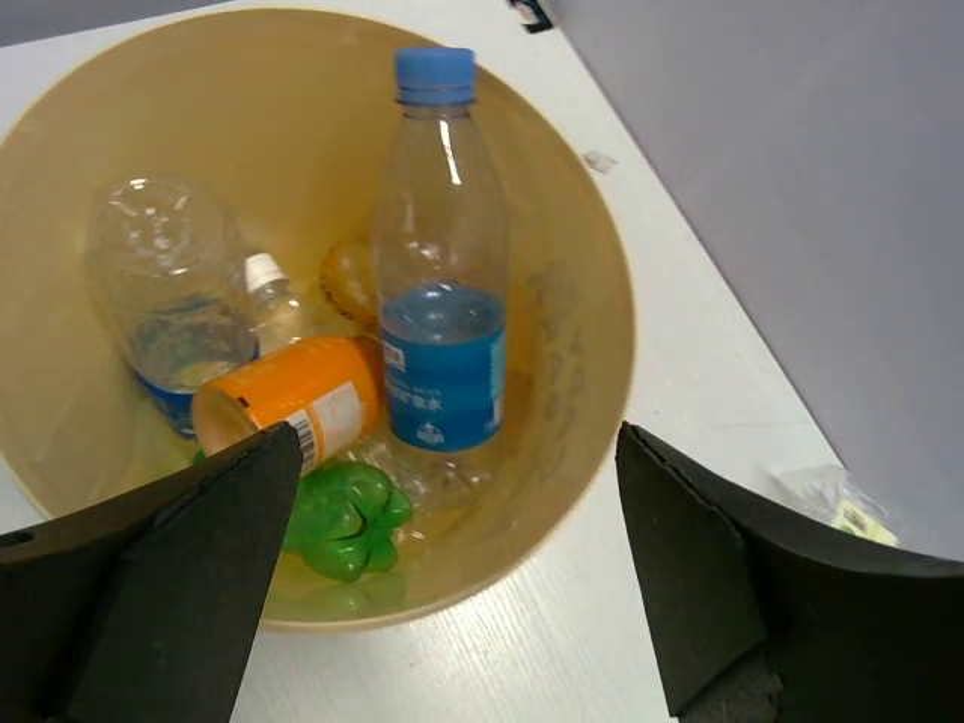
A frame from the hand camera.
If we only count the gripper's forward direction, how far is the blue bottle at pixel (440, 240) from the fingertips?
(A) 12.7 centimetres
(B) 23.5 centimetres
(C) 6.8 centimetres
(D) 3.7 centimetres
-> (A) 12.7 centimetres
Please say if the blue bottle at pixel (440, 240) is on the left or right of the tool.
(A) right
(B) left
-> (B) left
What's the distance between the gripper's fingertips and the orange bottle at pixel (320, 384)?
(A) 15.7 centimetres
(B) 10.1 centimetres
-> (A) 15.7 centimetres
